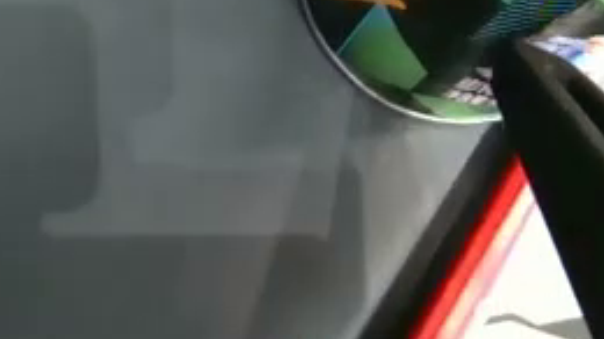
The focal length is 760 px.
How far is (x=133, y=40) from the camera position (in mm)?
160

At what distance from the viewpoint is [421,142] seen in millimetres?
167

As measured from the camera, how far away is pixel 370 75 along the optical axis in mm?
163

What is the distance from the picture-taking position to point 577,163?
0.112 metres

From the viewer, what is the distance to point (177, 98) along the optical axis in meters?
0.158

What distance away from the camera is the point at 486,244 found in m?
0.168

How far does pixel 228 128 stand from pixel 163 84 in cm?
1.7

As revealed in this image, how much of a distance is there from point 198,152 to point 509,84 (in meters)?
0.061

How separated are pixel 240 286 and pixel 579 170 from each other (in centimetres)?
6.7

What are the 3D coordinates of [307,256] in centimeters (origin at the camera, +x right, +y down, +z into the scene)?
(0.0, 1.7, 15.6)

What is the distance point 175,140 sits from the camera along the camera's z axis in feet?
0.512

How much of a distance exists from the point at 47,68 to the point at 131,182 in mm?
31

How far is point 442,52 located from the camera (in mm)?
145

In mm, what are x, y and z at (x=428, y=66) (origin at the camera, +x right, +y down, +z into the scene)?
(23, -20, 151)

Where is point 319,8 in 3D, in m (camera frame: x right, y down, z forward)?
(0.003, -0.034, 0.164)

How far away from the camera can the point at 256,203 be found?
0.156 meters

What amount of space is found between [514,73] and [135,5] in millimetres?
79

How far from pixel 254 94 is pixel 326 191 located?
0.025 m
